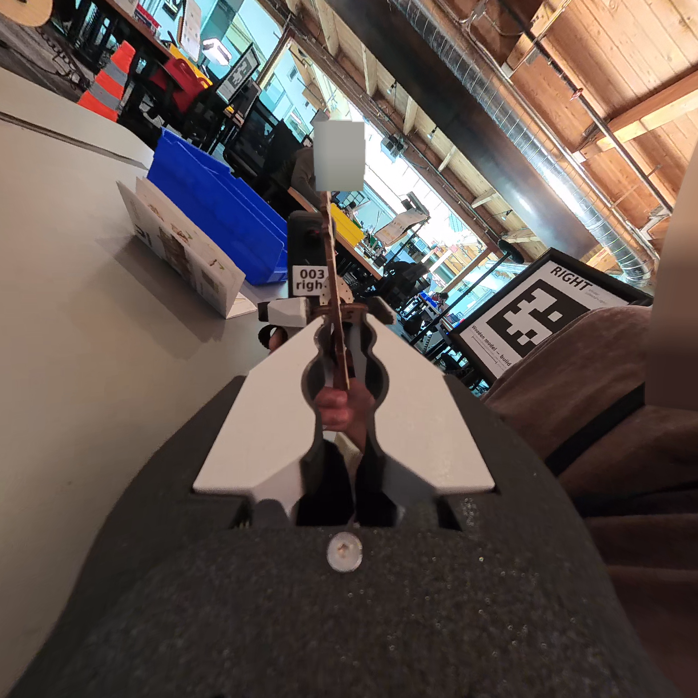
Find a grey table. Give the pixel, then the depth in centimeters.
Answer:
(76,302), 25.5 centimeters

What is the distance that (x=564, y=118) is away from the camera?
3.306 m

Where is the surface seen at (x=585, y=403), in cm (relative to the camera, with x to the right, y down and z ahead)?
(22.6, 5.2, 27.9)

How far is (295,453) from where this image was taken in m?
0.071

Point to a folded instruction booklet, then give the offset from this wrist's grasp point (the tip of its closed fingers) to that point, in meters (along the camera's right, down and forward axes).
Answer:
[177,245], offset (-0.196, -0.104, 0.182)

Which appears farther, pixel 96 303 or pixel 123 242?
pixel 123 242

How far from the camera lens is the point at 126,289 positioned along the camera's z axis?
30.9 cm

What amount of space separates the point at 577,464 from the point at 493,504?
265 mm

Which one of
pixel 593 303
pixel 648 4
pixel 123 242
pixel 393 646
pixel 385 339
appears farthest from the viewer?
pixel 648 4

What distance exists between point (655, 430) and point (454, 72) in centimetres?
420.3

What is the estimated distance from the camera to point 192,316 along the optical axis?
0.357m

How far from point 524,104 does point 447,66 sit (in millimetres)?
1035

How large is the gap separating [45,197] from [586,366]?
610 millimetres

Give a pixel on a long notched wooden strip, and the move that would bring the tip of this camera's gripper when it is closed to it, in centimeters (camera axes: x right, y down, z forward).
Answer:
(328, 245), offset (-1.1, -3.9, -0.3)

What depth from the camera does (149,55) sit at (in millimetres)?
2293

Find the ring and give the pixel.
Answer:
(355, 307)

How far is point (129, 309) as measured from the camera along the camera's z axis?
0.292m

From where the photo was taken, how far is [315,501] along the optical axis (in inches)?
9.57

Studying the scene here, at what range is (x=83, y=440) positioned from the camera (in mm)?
186

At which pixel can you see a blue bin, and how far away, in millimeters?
(226, 211), 512 millimeters

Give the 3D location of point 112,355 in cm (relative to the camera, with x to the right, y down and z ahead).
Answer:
(-19.6, 0.5, 24.3)

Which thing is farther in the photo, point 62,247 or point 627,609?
point 62,247
